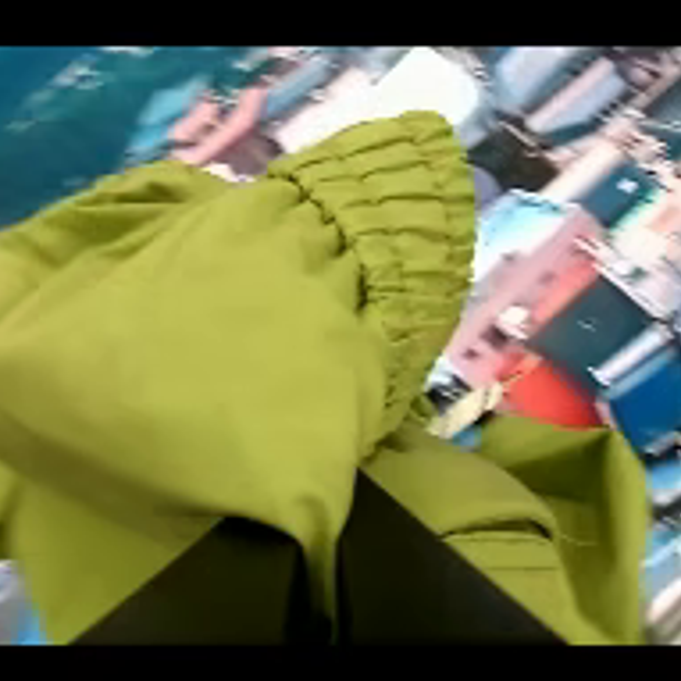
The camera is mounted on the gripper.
<question>Quick one: depth of pixel x=51, y=130? In mm, please.</question>
<answer>481 mm</answer>
<question>does pixel x=622, y=333 sit further than 300 mm away from the lens
(Y/N)</question>
<answer>Y</answer>
<question>What's the distance from my viewpoint to pixel x=639, y=144? In mm, please.</question>
<answer>449 mm</answer>
<question>So how far away from us is pixel x=461, y=347 in this picture? In mm, please.</question>
<answer>434 mm</answer>
<question>Measure how far pixel x=461, y=347 and pixel x=397, y=105 are from each other. In mm, please.</question>
<answer>138 mm</answer>
<question>In this picture, how far from the camera is pixel x=205, y=73? In mm, please.</question>
<answer>482 mm</answer>
<question>Distance of pixel x=447, y=372 from the lens? In mm, please.</question>
<answer>432 mm</answer>
<question>What depth does the camera see pixel x=397, y=105 at? In mm, please.</question>
<answer>466 mm</answer>
